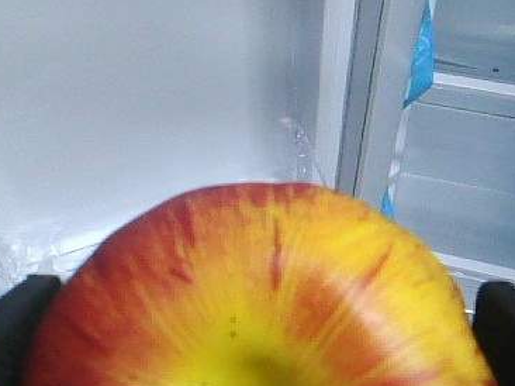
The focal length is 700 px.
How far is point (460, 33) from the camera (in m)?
1.18
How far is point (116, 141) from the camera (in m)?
0.54
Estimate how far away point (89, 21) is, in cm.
45.2
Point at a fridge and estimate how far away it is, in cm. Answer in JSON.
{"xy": [463, 35], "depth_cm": 117.9}
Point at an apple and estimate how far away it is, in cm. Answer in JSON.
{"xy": [261, 352], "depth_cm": 9.1}
